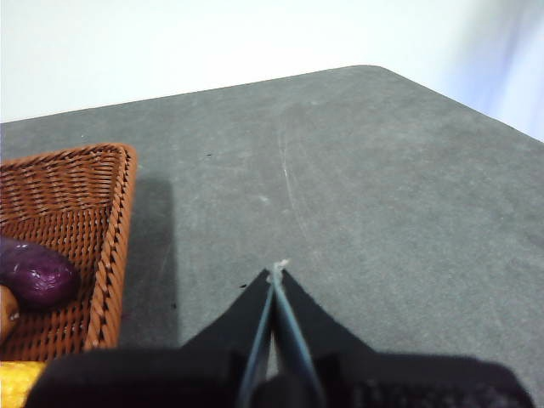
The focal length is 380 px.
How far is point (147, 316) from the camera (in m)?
0.277
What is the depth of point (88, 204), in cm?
38.3
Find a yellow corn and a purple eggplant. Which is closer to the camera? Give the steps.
Yellow corn: at (18, 374), depth ~ 19.8 cm
Purple eggplant: at (40, 276), depth ~ 25.4 cm
Comparison: 19.8 < 25.4
Answer: yellow corn
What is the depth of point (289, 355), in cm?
10.1
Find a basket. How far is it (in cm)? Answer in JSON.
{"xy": [66, 199], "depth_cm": 37.7}
